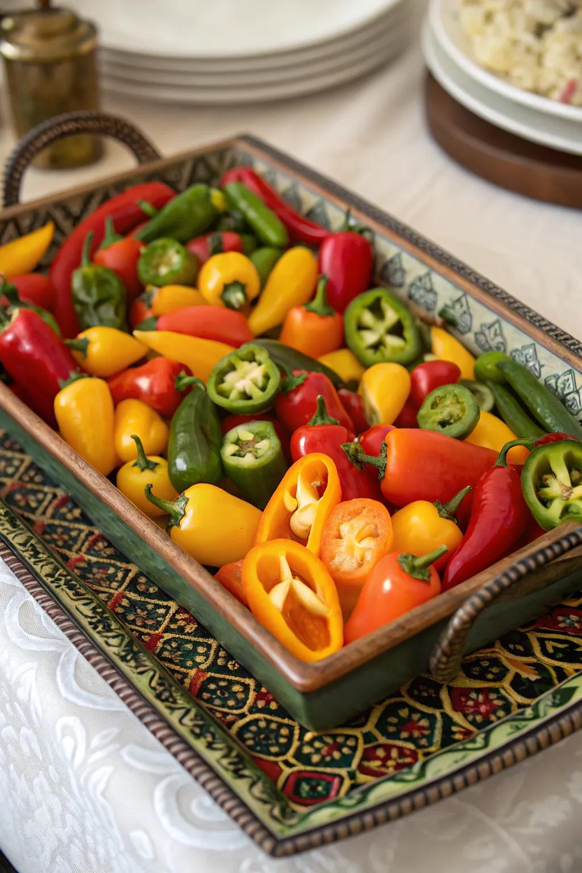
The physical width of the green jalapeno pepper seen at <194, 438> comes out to 3.3 centimetres.
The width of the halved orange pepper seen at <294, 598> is 4.7 centimetres.
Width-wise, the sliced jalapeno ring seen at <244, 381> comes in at 4.7 centimetres.
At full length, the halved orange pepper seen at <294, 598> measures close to 7.2 centimetres.
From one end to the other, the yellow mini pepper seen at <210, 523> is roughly 6.9 centimetres.
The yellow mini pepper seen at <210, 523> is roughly 4.4 centimetres across.
